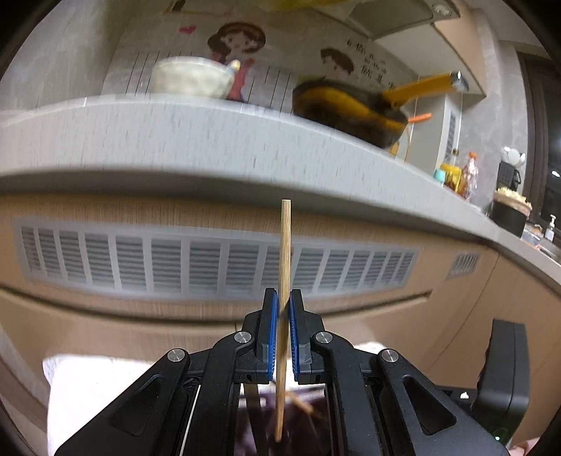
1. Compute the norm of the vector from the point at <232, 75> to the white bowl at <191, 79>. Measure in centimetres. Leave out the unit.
6.1
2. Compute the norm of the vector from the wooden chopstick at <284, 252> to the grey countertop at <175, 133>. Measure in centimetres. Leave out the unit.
11.1
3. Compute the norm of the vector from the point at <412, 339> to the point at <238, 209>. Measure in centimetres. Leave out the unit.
60.1
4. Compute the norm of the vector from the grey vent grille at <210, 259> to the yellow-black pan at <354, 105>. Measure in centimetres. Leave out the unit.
38.9
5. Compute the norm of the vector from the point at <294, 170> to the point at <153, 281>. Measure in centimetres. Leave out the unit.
16.9
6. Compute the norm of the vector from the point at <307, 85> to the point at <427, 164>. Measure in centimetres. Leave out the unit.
76.4
